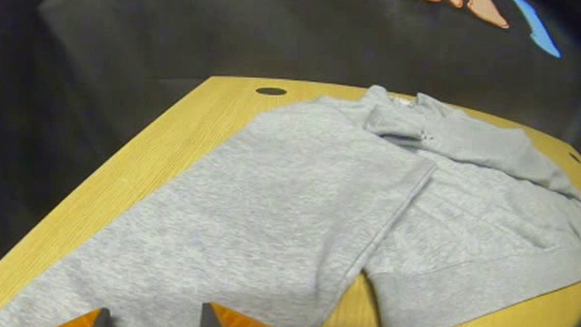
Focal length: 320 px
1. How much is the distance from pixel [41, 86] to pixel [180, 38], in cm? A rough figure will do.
About 37 cm apart.
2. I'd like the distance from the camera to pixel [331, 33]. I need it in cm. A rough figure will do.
It's about 68 cm away.
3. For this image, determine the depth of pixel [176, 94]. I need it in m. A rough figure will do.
It's roughly 0.73 m from the lens.
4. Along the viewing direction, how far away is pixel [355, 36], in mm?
The camera is 688 mm from pixel [355, 36].
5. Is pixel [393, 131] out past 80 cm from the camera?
no
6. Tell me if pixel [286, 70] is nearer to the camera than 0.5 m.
no
